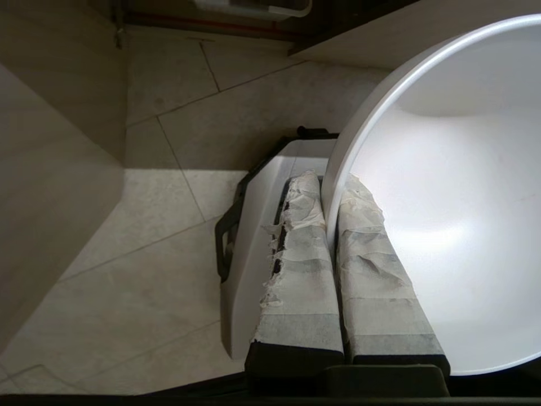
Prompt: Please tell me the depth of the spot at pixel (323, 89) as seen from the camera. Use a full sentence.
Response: The depth of the spot at pixel (323, 89) is 106 centimetres.

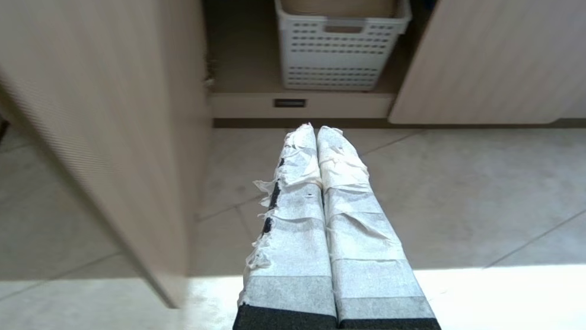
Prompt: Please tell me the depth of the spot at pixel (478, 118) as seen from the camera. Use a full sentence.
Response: The depth of the spot at pixel (478, 118) is 89 centimetres.

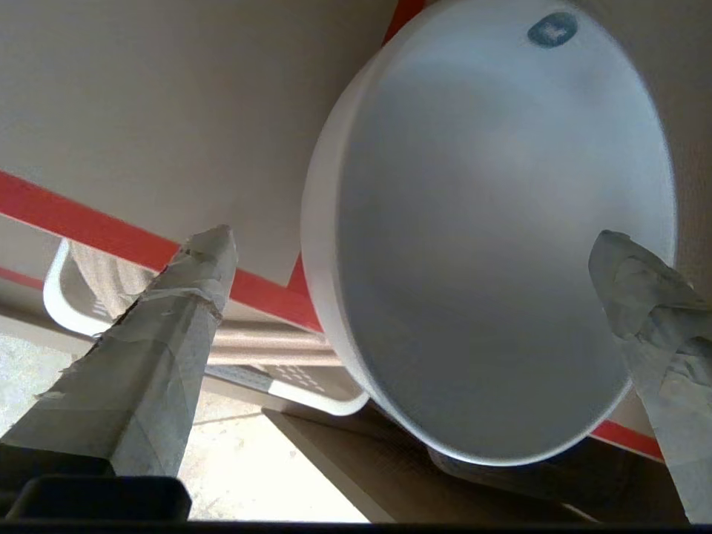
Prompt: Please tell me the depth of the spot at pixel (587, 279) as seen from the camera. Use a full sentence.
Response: The depth of the spot at pixel (587, 279) is 14 centimetres.

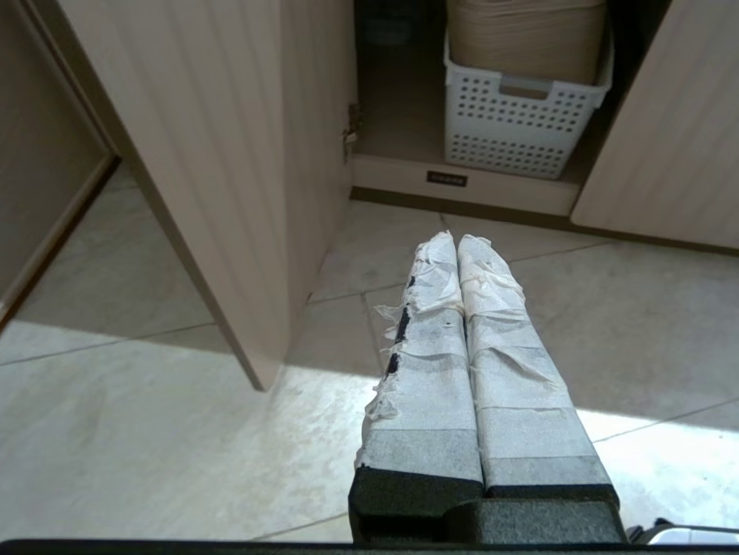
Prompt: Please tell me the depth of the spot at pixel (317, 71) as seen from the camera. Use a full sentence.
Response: The depth of the spot at pixel (317, 71) is 62 centimetres.

